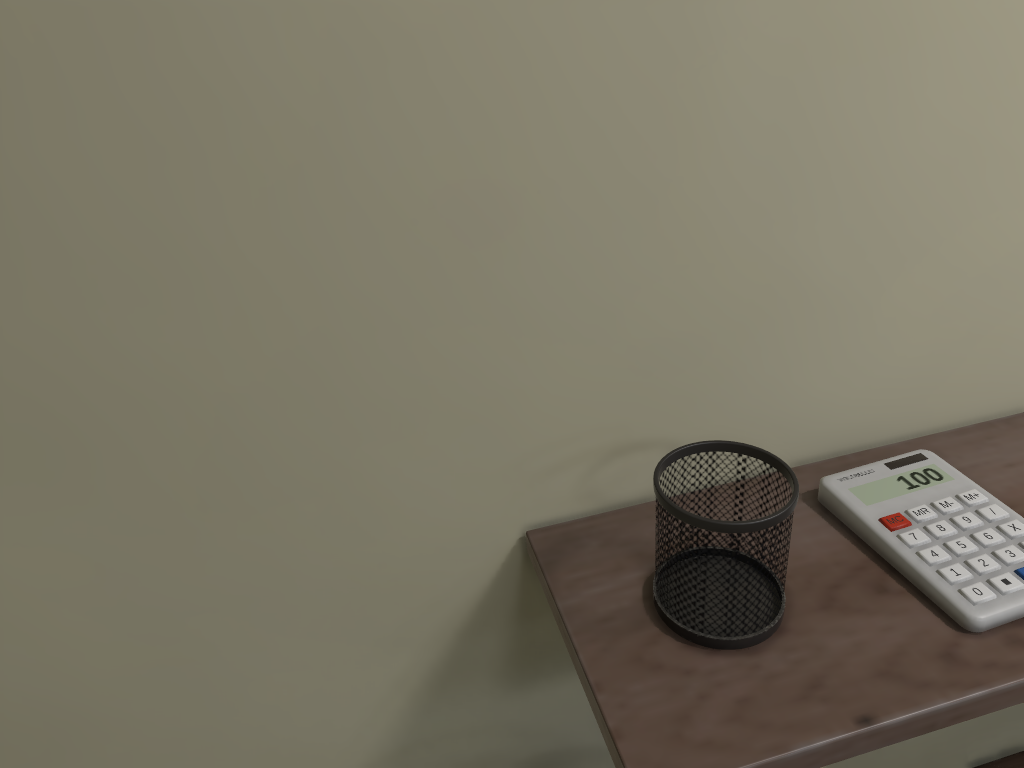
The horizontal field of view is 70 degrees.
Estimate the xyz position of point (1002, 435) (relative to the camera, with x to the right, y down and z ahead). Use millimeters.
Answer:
(405, 43, 602)

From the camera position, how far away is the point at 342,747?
2.015 ft

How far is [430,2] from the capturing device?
380mm

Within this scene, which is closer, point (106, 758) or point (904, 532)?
point (904, 532)

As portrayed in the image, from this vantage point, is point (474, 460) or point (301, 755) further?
point (301, 755)

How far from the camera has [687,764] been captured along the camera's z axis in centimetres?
37.9

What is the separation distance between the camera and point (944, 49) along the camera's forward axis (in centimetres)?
46.4

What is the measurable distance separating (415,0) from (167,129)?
5.69 inches

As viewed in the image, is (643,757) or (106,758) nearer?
(643,757)

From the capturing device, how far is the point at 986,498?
1.669 feet

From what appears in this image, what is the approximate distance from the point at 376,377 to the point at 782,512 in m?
0.256

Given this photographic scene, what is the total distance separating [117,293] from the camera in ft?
1.335

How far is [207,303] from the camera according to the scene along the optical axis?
1.383 feet

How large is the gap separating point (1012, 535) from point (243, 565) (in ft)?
1.694

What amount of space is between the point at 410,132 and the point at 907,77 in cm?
32.0

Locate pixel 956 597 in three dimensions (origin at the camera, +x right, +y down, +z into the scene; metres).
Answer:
(0.269, 0.129, 0.442)

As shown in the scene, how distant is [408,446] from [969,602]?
1.186 ft

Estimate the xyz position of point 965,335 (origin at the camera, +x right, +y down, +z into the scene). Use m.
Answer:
(0.359, -0.038, 0.578)

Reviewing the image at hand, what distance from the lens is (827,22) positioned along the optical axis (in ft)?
1.434

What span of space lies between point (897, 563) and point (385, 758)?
44.5 cm

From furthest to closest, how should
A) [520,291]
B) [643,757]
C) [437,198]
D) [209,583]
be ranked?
[209,583]
[520,291]
[437,198]
[643,757]

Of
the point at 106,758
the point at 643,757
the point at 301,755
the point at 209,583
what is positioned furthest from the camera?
the point at 301,755

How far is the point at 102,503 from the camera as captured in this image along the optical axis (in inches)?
18.17
